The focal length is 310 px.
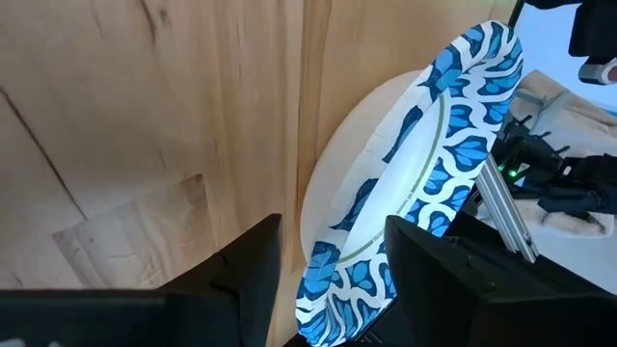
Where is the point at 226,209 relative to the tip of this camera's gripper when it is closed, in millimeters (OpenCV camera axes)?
(-46, -5, 24)

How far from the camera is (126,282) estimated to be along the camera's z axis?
114 mm

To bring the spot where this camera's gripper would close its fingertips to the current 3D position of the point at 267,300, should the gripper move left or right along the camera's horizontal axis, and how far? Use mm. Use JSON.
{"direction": "left", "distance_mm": 22}

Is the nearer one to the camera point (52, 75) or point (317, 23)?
point (52, 75)

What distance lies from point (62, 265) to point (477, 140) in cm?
25.5

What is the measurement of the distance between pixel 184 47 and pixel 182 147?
32mm

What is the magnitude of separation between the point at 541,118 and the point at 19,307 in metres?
1.63

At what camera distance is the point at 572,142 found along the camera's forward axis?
122.5 cm

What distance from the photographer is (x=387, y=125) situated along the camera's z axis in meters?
0.12

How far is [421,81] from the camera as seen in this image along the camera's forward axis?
0.12 m

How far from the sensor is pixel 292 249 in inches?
7.47

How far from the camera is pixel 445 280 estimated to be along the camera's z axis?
6.7cm

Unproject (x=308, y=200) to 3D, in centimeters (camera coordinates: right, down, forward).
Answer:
(-0.1, 1.2, 16.5)

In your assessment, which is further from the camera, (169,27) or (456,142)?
(456,142)

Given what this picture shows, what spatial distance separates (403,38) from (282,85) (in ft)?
0.29

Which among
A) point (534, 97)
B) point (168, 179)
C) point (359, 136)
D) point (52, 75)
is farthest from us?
point (534, 97)

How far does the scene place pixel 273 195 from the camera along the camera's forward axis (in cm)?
15.2

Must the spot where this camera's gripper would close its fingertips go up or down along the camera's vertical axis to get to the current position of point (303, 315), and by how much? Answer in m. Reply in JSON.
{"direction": "down", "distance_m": 0.040}

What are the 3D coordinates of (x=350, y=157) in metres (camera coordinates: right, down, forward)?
(0.019, -0.009, 0.146)

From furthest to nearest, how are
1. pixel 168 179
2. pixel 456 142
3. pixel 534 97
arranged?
pixel 534 97 → pixel 456 142 → pixel 168 179

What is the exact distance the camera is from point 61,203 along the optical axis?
86 mm

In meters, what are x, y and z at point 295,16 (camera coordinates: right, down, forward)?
(-0.005, -0.057, 0.111)

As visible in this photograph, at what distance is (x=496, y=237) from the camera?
34.7 cm

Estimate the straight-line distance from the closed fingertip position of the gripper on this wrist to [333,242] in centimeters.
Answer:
1.3

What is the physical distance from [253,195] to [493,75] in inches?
6.61

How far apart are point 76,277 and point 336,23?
0.13 m

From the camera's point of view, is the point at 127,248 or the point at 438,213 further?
the point at 438,213
